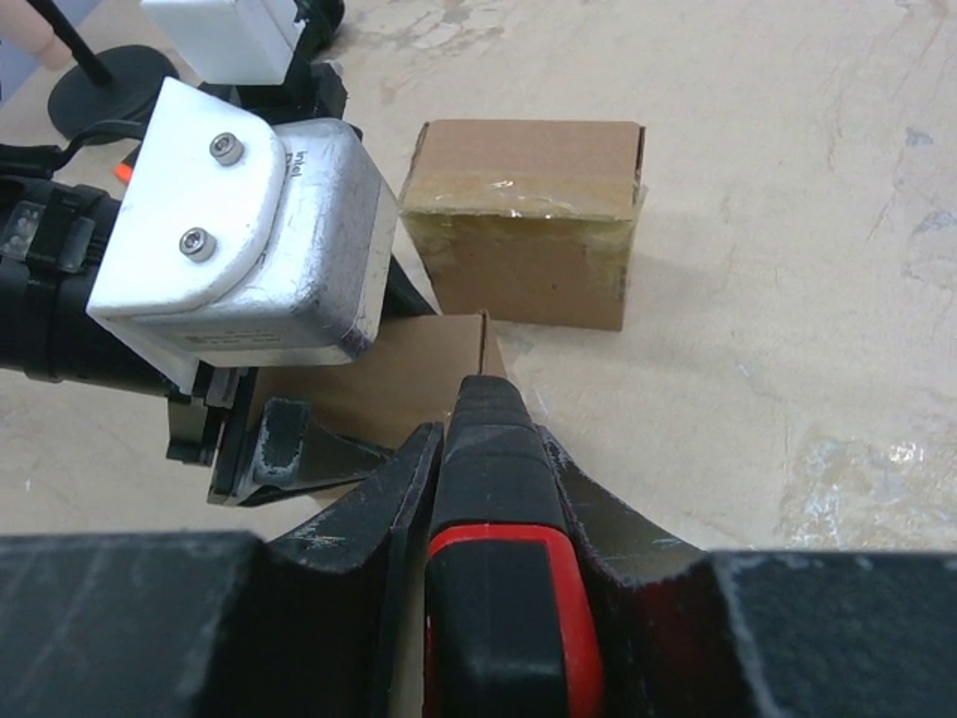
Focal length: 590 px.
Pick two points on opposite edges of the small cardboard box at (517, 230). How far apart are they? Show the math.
Real size ≈ 11.2 cm
Endpoints: (510, 319), (527, 122)
Apparent size = √((527 - 510)² + (319 - 122)²) = 198 px
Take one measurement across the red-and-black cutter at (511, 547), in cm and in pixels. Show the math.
Real size ≈ 1.8 cm
Endpoints: (429, 547), (571, 547)
Apparent size = 571 - 429 = 142 px
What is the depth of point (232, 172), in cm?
10.3
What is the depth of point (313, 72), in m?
0.116
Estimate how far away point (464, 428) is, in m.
0.109
